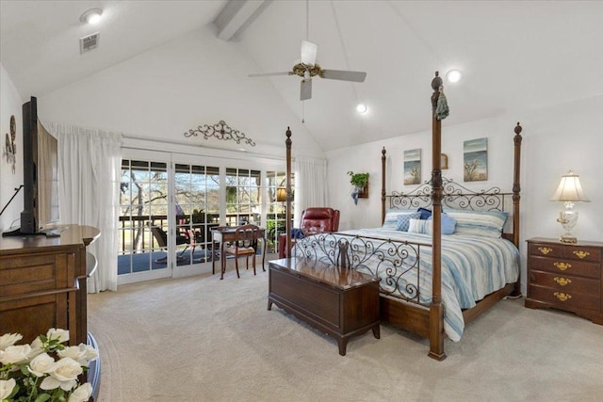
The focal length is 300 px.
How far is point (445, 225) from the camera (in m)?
4.004
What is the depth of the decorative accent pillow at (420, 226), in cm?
417.2
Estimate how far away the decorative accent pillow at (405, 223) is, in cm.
451.2
